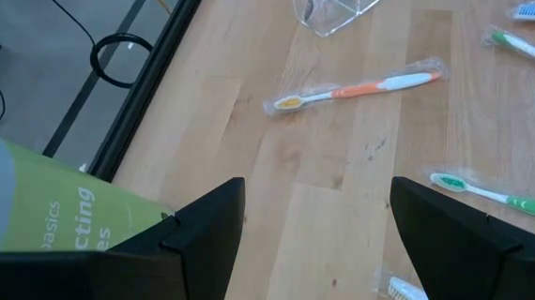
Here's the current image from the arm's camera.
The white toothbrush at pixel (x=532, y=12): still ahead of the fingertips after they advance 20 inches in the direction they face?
Nope
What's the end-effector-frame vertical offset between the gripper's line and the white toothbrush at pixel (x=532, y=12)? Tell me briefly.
Should be 2.7 inches up.
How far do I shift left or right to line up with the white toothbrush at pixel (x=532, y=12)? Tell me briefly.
10.4 inches right, approximately.
